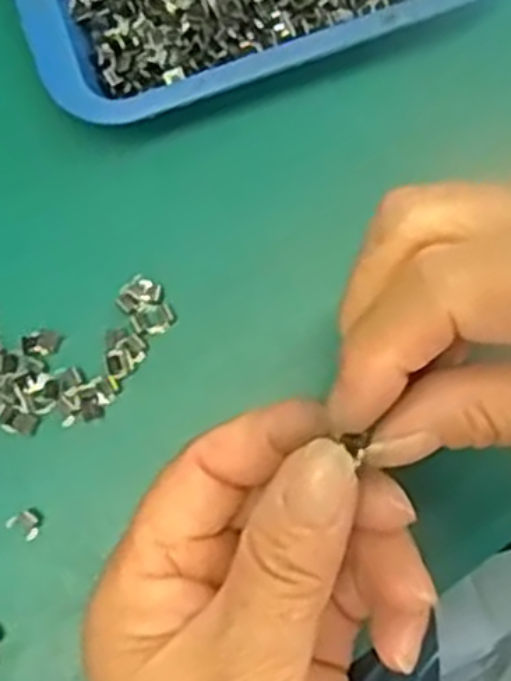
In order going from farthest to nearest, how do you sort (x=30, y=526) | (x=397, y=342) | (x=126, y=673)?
(x=30, y=526)
(x=126, y=673)
(x=397, y=342)

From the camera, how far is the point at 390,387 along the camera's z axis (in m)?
0.21

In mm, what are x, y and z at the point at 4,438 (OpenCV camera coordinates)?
(-75, 29, 313)

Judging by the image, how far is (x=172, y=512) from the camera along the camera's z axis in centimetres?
24.0

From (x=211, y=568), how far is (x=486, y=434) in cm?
7.2

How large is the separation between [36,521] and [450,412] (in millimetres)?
144

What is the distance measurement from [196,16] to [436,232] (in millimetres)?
142

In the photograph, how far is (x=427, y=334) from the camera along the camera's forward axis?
8.03 inches

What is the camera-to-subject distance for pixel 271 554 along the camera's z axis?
0.23 metres

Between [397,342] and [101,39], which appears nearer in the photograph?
[397,342]

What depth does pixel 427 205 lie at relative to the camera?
0.21m

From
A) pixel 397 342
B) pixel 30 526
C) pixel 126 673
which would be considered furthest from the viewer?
pixel 30 526

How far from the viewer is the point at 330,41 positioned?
0.30 meters

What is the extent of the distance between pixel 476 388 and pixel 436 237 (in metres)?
0.04

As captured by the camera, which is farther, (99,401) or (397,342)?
(99,401)

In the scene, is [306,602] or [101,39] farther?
[101,39]

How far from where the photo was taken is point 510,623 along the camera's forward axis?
47.3cm

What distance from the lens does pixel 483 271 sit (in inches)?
7.82

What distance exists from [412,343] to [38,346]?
0.15m

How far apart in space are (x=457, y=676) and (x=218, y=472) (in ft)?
0.87

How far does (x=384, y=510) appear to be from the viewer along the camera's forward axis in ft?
0.79

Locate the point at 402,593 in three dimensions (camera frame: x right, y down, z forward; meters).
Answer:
(0.035, 0.059, 0.239)

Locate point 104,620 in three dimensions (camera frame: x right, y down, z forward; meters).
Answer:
(-0.034, 0.063, 0.236)
